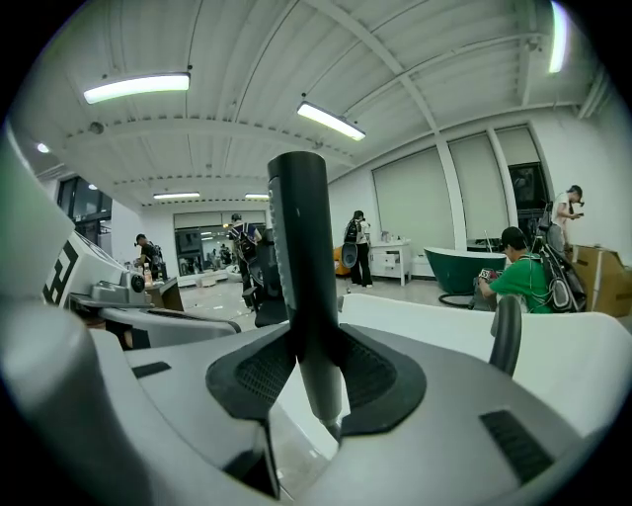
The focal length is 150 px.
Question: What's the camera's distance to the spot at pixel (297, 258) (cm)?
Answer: About 7 cm.

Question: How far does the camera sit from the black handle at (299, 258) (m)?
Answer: About 0.07 m.

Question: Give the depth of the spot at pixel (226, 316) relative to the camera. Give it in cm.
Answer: About 218 cm.

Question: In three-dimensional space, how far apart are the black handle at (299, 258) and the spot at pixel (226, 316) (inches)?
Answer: About 112 in.

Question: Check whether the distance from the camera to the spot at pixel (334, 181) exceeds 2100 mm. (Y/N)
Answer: Y.

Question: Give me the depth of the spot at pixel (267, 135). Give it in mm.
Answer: About 2009 mm.

